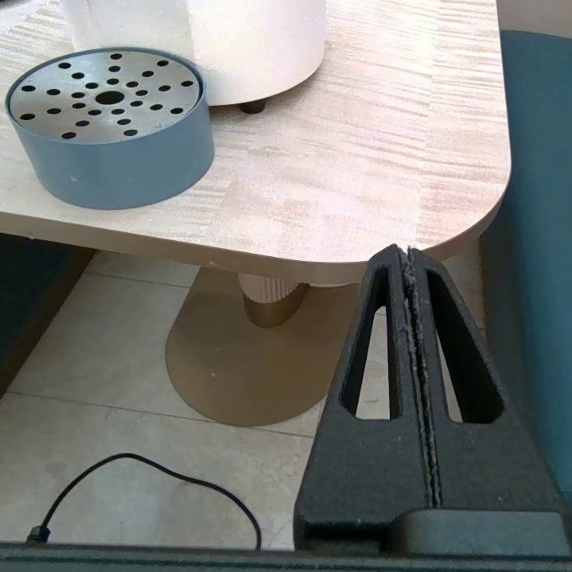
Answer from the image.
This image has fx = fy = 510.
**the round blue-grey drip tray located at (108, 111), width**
111 mm

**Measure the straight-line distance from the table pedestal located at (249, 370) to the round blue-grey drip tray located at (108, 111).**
835 mm

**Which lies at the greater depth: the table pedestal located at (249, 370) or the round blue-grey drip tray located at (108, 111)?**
The table pedestal

